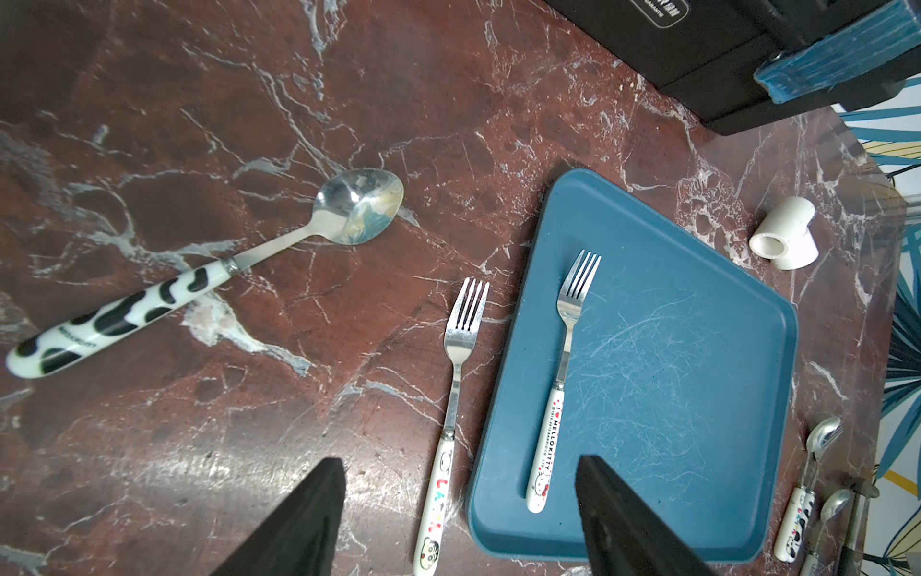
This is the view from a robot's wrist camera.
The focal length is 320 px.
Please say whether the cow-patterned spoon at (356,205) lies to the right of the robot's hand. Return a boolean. False
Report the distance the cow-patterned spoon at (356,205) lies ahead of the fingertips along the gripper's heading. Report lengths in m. Looks like 0.103m.
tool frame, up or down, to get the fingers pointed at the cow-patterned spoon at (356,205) Shift up.
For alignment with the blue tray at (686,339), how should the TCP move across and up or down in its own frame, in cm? You'd move 21.4cm right and 9.1cm down.
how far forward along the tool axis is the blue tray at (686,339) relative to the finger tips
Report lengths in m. Roughly 0.190m.
